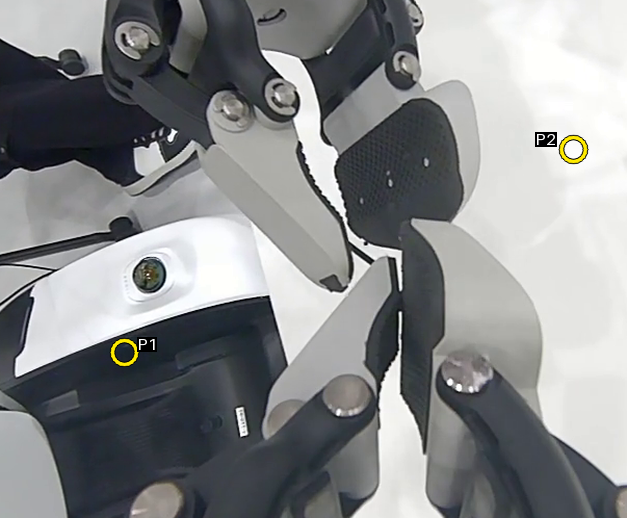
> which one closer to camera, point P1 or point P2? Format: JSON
{"result": "point P2"}
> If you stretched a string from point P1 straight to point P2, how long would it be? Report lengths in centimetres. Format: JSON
{"result_cm": 62.1}
